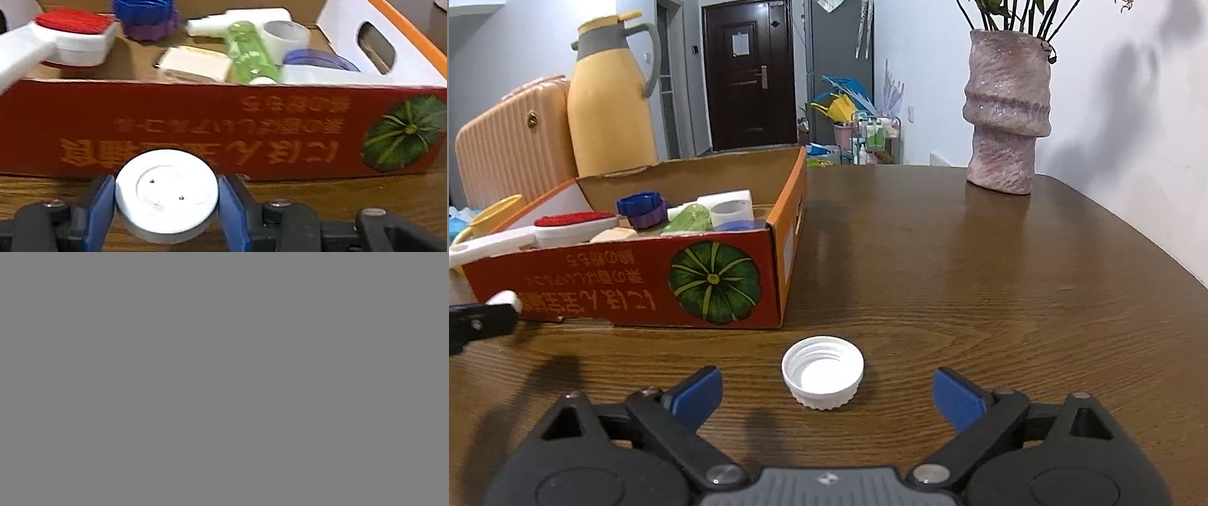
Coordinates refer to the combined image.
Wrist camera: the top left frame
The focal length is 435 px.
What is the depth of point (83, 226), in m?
0.098
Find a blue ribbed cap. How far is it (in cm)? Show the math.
Location: (144, 8)
Edges: (113, 7), (173, 7)
Size in pixels = 173 - 113 = 60 px
True size ~ 5.2 cm
Distance = focal length * true size / size in pixels = 435 * 5.2 / 60 = 37.7 cm
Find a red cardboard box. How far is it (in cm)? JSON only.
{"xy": [170, 133], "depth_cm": 21.8}
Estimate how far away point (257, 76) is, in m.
0.296
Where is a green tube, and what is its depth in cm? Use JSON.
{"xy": [249, 51], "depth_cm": 32.6}
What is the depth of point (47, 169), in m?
0.233
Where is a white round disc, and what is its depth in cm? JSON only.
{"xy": [167, 196], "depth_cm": 13.0}
